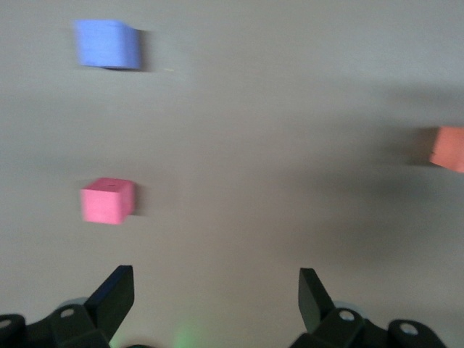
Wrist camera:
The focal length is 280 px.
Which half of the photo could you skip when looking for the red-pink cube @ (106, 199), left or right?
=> right
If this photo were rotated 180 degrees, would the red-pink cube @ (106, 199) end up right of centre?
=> yes
